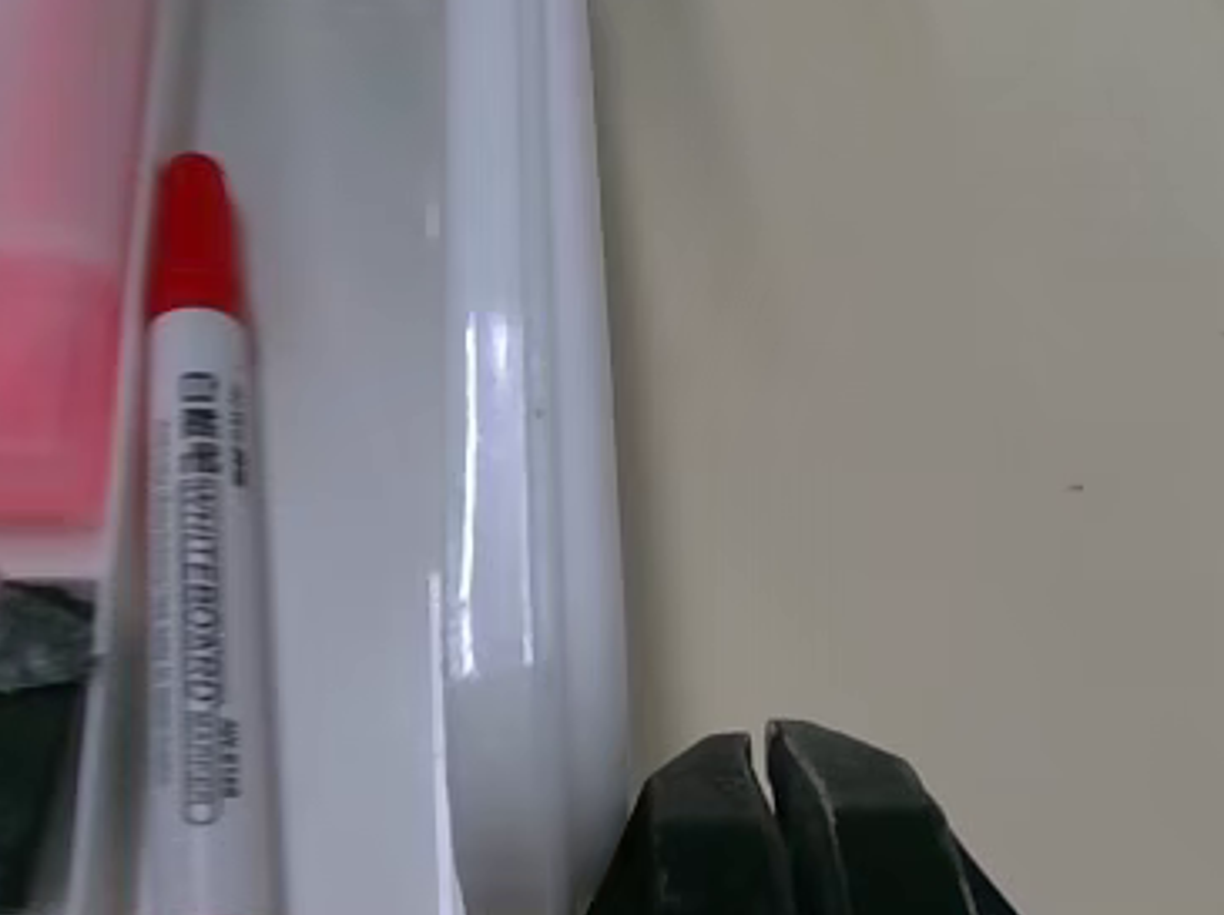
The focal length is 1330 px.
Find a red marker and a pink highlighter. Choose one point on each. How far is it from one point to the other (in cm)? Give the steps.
Red marker: pixel (199, 584), depth ≈ 17.2 cm
Pink highlighter: pixel (21, 346), depth ≈ 17.9 cm
Difference across the image ≈ 4.3 cm
Depth difference = 17.9 − 17.2 = 0.7 cm
Total distance = √(difference across the image² + depth difference²) = √(4.3² + 0.7²) = 4.4 cm
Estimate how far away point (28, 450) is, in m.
0.17
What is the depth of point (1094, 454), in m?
0.23
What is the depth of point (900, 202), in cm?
23.8
